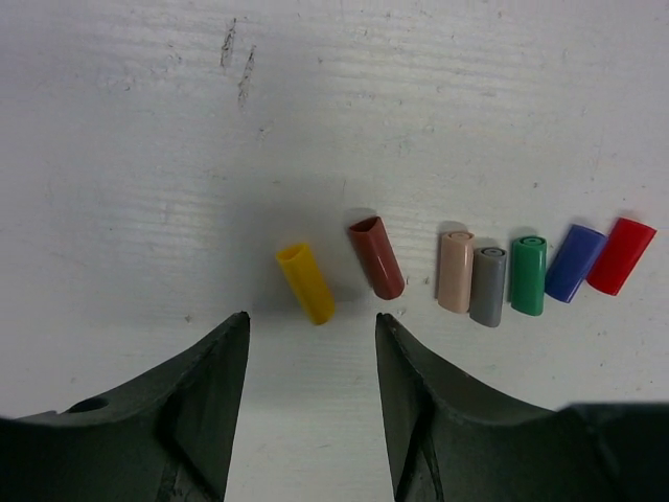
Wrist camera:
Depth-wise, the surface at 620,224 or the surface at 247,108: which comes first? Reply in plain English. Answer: The surface at 247,108 is the nearer one.
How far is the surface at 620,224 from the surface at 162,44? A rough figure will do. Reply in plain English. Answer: 18 centimetres
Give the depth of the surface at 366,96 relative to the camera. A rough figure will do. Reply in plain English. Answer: Close to 13 centimetres.
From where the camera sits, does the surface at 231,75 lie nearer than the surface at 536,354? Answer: yes
